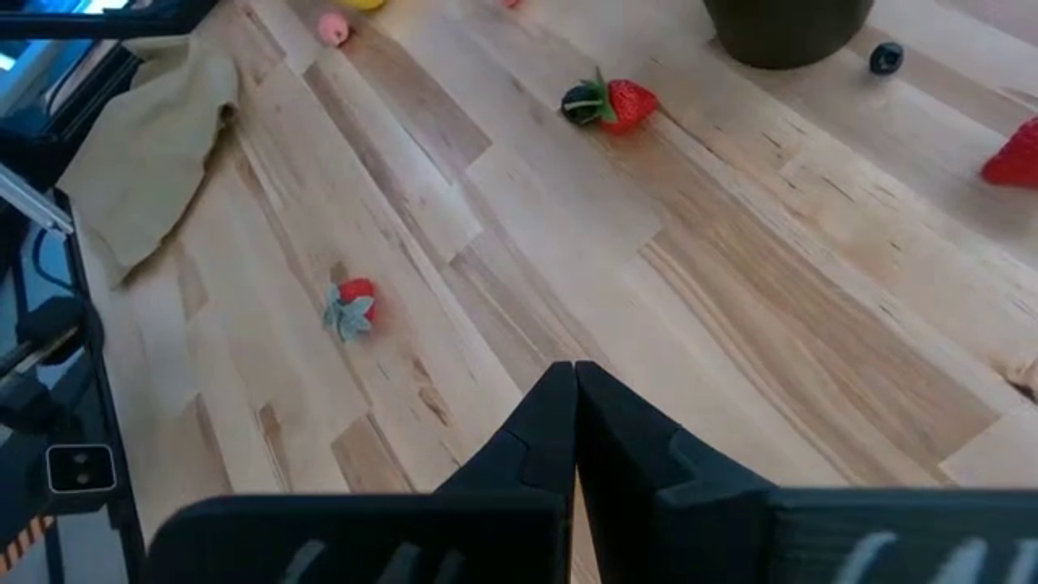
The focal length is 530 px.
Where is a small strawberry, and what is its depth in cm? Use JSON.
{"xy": [618, 103], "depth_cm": 30.9}
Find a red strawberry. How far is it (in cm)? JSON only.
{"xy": [1011, 169], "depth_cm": 23.8}
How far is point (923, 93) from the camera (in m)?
0.269
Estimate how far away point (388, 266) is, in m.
0.377
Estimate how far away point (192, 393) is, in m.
0.421
